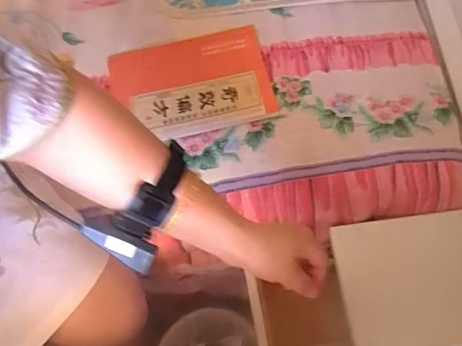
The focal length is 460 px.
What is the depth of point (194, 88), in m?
0.654
